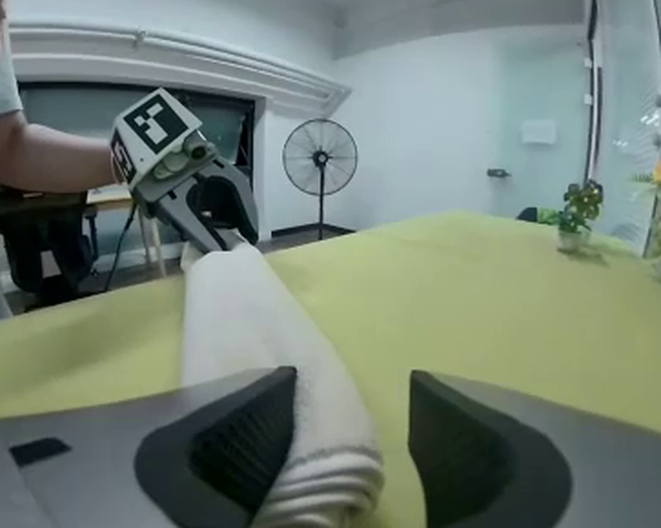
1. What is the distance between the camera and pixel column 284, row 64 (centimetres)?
255.0 cm, roughly.
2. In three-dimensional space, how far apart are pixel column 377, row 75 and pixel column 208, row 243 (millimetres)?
Approximately 3530 mm.
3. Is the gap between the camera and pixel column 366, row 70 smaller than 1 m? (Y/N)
N
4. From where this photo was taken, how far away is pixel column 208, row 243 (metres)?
0.281 m.
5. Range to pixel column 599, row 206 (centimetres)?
45.2 cm, roughly.
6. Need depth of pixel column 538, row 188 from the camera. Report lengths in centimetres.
Around 200.3 cm.
